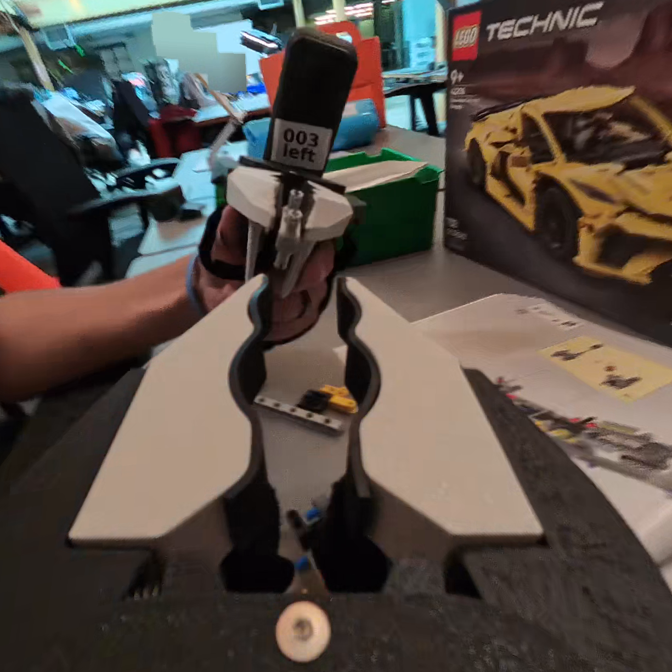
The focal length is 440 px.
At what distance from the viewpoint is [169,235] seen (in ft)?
2.707

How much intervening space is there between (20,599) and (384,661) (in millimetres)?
46

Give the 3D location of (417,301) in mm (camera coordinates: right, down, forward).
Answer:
(85, -38, 488)

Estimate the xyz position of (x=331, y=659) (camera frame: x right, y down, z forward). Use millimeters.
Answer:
(-1, 35, 49)

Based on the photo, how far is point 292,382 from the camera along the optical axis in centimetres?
39.5

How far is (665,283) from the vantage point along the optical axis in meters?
0.357

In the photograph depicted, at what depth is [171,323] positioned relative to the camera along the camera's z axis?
15.37 inches

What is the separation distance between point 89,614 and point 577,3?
46.4cm

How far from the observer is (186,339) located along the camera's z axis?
0.335 feet

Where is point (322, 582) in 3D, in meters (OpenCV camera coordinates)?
(-0.009, 0.129, 0.234)

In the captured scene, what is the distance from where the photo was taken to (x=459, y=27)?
0.452 metres

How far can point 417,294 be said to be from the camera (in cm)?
50.2

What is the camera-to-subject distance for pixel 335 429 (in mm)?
331

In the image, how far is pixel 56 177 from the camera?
1310 mm
